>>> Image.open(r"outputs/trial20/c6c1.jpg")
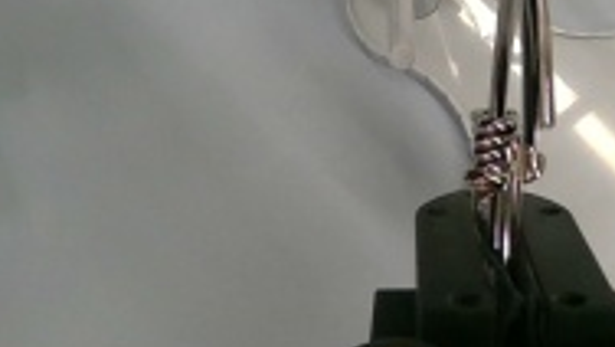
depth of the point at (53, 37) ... 345 mm
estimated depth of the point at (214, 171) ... 323 mm
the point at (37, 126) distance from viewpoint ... 345 mm
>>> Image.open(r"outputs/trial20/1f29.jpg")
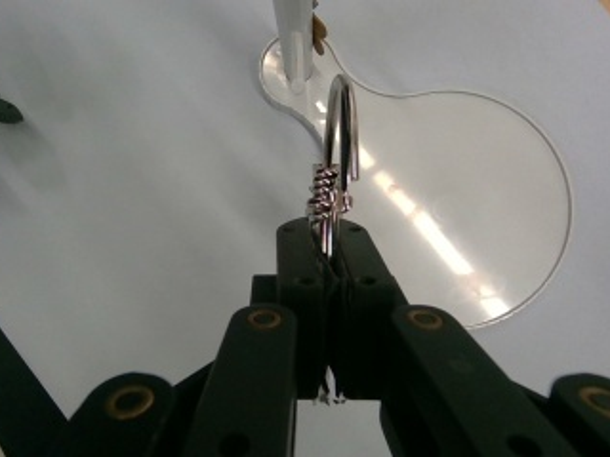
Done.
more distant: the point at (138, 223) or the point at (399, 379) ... the point at (138, 223)
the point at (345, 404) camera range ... 306 mm
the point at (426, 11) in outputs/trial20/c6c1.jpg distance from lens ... 283 mm
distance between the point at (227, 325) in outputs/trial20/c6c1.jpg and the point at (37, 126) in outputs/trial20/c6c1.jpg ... 125 mm
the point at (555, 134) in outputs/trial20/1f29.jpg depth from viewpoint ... 303 mm
